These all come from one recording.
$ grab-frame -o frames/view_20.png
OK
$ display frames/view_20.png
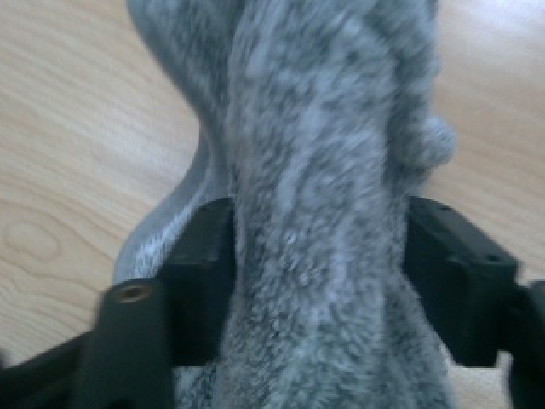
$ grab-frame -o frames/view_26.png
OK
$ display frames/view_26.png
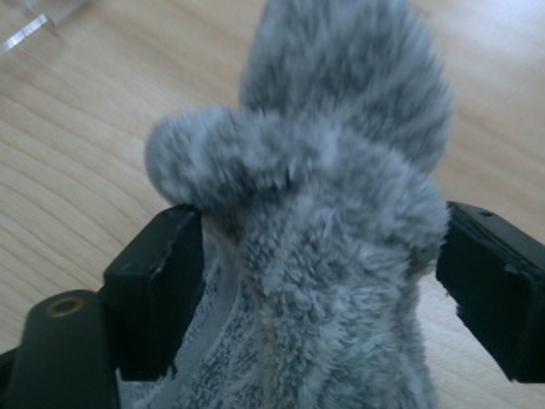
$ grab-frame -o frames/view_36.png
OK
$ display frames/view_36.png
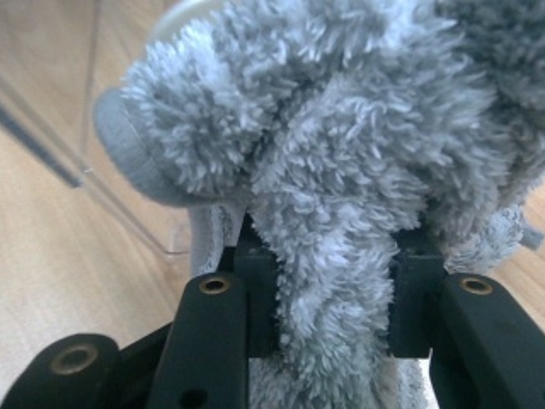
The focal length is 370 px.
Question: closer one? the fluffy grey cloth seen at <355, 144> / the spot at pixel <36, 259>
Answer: the fluffy grey cloth seen at <355, 144>

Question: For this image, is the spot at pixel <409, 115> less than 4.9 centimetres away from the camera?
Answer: no

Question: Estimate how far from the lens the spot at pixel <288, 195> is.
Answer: 7.5 centimetres

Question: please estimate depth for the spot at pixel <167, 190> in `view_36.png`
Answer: 8.0 centimetres

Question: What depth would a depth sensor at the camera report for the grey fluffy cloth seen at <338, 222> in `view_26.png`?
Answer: 7.8 centimetres

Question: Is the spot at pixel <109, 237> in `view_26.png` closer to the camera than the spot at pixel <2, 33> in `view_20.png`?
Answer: yes

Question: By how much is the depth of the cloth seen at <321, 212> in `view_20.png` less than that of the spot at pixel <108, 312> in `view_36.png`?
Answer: 9.4 centimetres

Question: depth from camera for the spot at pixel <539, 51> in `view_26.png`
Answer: 19.7 centimetres

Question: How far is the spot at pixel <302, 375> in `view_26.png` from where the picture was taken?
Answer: 7.7 centimetres

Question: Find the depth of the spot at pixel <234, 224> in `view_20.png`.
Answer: 8.8 centimetres

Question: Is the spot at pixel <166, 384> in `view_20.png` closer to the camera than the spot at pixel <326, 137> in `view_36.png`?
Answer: yes

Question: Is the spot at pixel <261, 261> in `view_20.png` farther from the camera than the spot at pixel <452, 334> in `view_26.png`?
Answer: no

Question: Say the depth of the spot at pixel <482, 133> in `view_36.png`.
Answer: 6.7 centimetres

